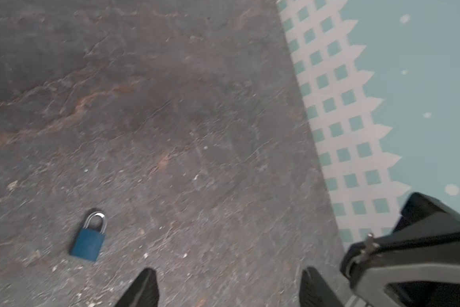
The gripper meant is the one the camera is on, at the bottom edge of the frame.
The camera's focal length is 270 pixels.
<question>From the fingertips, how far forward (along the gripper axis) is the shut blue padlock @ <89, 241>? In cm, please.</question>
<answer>12.5cm</answer>
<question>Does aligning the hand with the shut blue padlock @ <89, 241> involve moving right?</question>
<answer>no</answer>
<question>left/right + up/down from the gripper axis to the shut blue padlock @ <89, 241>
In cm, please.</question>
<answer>left 13.1cm; down 11.4cm</answer>
